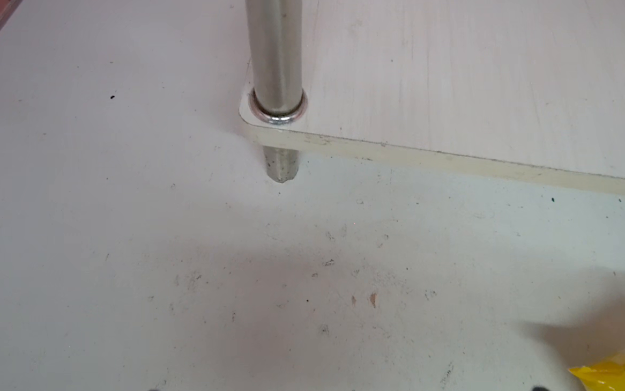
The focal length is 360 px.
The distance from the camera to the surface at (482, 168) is 197 mm.
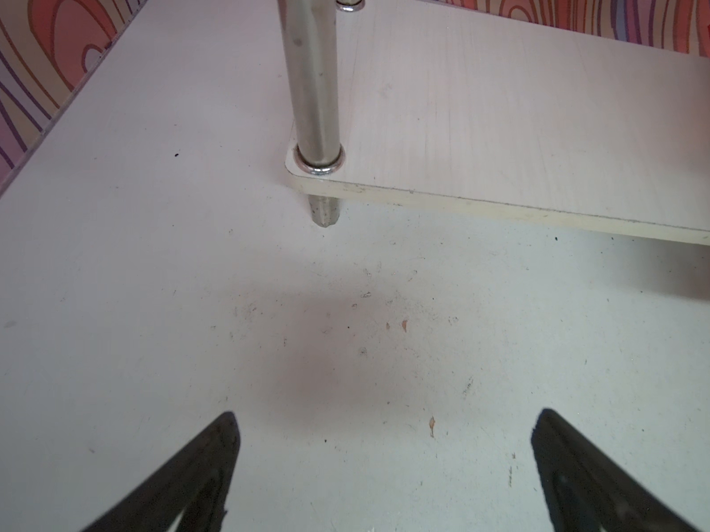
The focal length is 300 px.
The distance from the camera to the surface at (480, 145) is 200 mm.
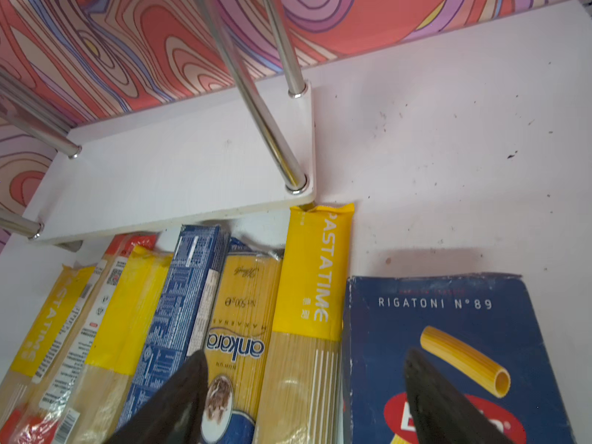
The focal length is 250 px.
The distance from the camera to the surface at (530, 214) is 271 mm.
